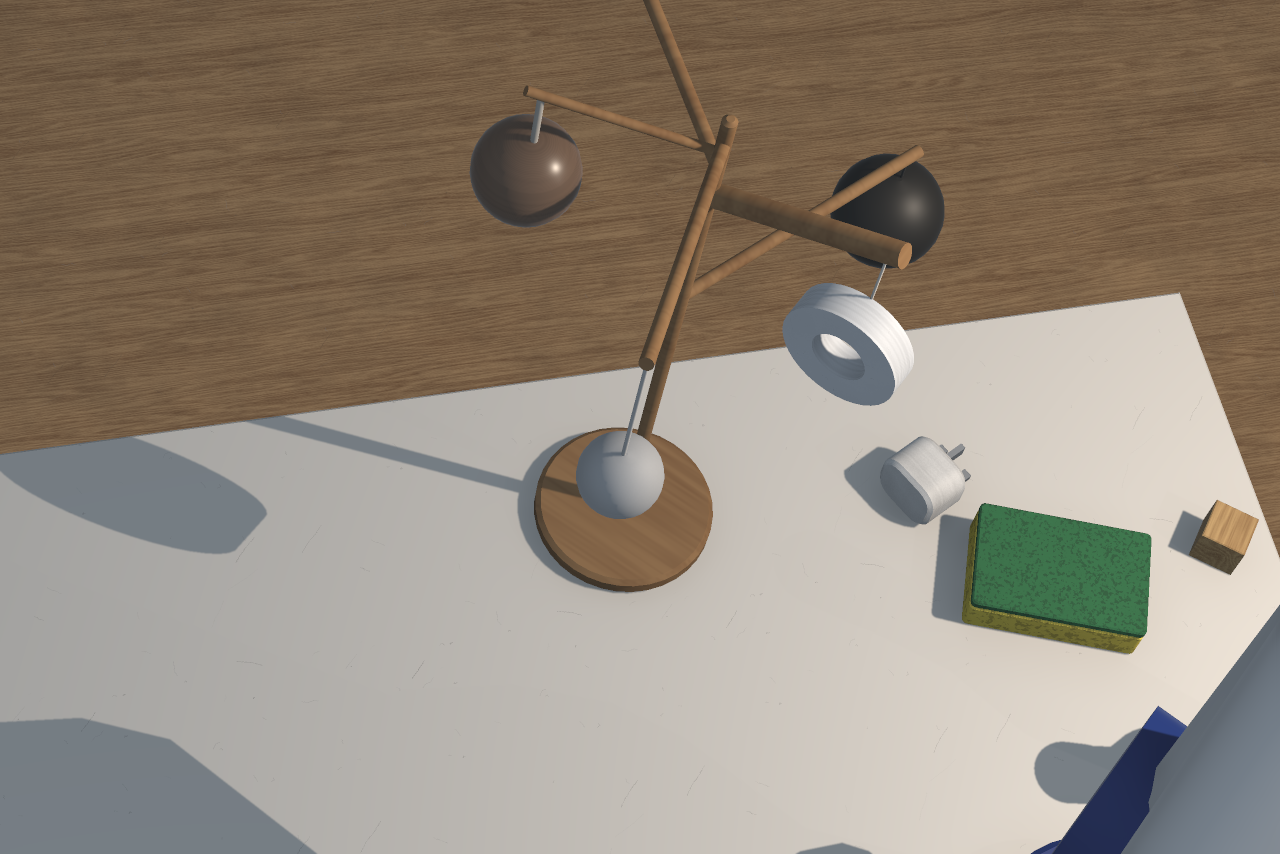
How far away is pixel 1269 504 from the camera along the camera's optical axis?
2.831 metres

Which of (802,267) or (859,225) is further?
(802,267)

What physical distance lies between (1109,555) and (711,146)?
480 mm

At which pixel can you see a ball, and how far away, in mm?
(895,206), 1569 mm

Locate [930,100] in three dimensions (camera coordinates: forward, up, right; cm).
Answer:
(302.9, 35.9, 32.0)

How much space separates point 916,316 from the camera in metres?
2.887

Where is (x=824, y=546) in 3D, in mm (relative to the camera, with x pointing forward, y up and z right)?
(1722, -75, 115)

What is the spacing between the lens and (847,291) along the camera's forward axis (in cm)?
139.5

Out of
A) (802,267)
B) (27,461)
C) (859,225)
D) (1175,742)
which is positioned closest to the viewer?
(1175,742)

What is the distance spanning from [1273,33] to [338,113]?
107.3 cm

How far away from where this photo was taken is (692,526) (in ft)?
5.581

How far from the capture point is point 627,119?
4.422 ft

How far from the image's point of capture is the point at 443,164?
290.2 centimetres

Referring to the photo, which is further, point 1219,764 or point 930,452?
point 930,452

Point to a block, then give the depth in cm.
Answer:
[1223, 537], 173.0 cm

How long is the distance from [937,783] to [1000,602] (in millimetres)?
119

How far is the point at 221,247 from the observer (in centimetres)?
281.5

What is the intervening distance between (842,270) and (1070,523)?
3.959 ft

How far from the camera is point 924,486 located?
1709mm
